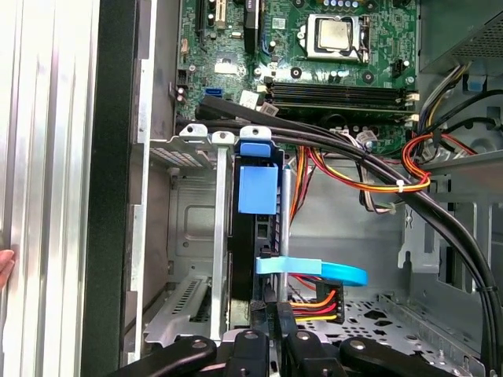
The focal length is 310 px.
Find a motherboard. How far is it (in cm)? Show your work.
Location: (331, 63)
Edges: (178, 76), (415, 76)
Size in pixels = 415 - 178 = 237 px
Actual size: about 24.4 cm
Distance from the camera = focal length * actual size / size in pixels = 310 * 24.4 / 237 = 31.9 cm
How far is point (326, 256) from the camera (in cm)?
32.8
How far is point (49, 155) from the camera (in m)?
0.327
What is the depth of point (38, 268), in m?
0.325
